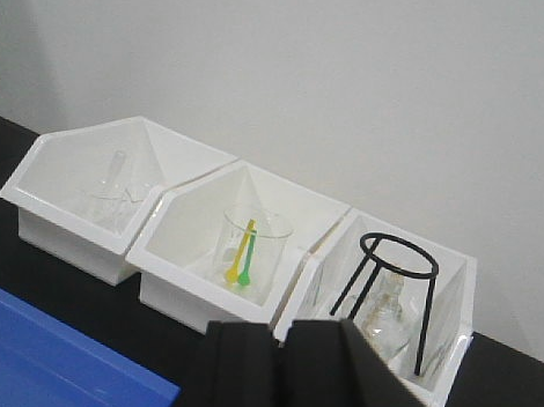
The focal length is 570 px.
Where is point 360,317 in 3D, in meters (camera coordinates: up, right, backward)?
(-0.114, 0.088, -0.569)

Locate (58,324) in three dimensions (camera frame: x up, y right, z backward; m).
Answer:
(-0.099, -0.175, -0.472)

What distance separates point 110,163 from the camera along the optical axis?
73.2 cm

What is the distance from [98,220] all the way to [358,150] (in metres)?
0.336

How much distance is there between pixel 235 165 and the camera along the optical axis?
71.9cm

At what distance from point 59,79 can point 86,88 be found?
0.050 meters

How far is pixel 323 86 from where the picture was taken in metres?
0.744

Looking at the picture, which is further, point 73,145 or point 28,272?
point 73,145

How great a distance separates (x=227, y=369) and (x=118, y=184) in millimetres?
687

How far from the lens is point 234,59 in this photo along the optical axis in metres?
0.779

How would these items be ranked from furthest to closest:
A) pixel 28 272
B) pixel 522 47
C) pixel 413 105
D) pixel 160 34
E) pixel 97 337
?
pixel 160 34, pixel 413 105, pixel 522 47, pixel 28 272, pixel 97 337

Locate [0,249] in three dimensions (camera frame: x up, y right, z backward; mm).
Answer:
(-48, -286, -610)

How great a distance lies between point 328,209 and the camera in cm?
71.1

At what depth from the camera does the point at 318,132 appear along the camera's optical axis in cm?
76.1

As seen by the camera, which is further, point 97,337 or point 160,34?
point 160,34

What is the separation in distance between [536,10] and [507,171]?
0.599ft

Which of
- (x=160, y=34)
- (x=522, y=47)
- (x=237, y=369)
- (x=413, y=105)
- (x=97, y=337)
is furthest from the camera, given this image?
(x=160, y=34)

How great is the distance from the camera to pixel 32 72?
90.9 centimetres

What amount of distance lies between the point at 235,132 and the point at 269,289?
0.867 ft

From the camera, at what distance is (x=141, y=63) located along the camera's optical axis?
0.833 meters

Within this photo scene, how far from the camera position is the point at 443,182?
2.356ft

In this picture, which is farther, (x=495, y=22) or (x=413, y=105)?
(x=413, y=105)

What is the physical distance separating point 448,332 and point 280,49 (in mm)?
418
